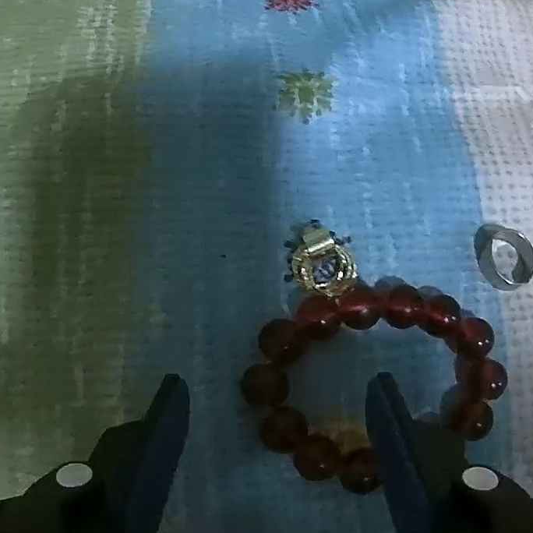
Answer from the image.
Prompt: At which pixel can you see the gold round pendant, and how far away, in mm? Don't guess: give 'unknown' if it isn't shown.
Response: (325, 265), 145 millimetres

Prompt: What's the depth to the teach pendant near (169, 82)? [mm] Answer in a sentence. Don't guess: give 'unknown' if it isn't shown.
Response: unknown

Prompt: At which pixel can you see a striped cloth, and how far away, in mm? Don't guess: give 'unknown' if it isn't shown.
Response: (35, 107), 152 millimetres

